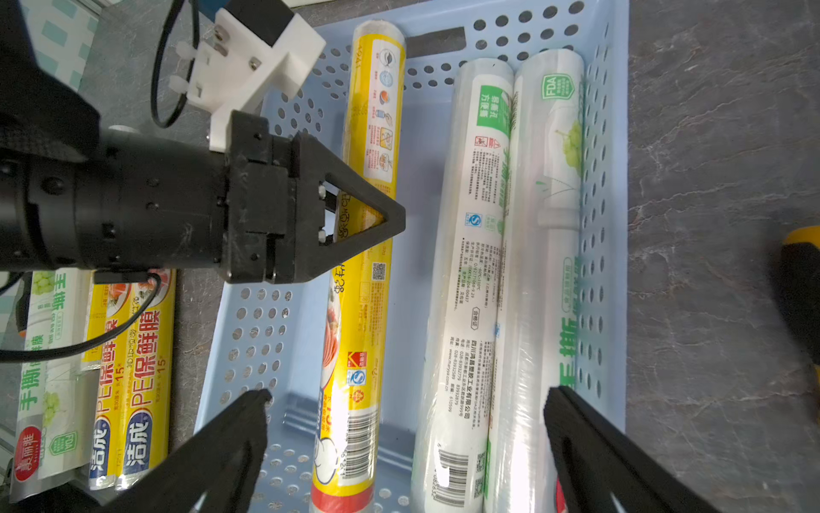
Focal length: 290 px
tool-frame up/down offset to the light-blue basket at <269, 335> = 8.8 centimetres down
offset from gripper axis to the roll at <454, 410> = 3.1 centimetres right and 7.8 centimetres down
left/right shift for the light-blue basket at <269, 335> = 12.0 centimetres left
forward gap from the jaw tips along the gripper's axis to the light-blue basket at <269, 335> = 13.1 centimetres
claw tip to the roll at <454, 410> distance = 10.2 centimetres
